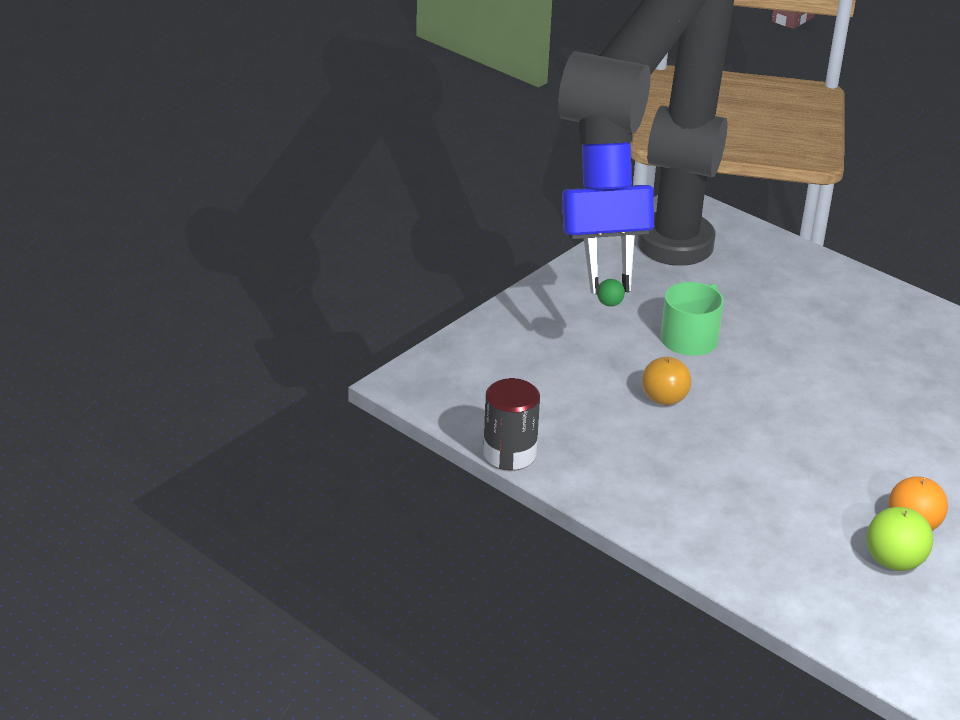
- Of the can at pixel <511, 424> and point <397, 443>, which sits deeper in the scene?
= point <397, 443>
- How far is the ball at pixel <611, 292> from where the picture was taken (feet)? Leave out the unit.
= 7.8
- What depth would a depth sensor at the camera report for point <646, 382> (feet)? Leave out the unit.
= 7.9
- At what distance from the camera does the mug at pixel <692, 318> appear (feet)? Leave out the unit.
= 8.2
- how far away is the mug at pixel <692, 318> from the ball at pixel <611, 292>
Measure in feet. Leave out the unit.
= 0.6
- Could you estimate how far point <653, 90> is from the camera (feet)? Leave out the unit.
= 12.1
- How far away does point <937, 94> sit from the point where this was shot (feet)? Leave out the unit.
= 15.4
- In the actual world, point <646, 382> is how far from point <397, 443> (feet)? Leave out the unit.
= 3.5
